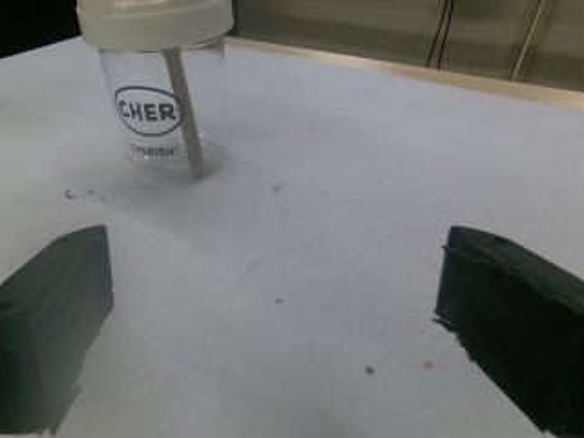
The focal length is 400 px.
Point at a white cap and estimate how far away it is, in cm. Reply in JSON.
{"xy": [125, 24], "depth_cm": 18.6}
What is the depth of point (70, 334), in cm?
7.6
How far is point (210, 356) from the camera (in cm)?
15.5
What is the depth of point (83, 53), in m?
0.505
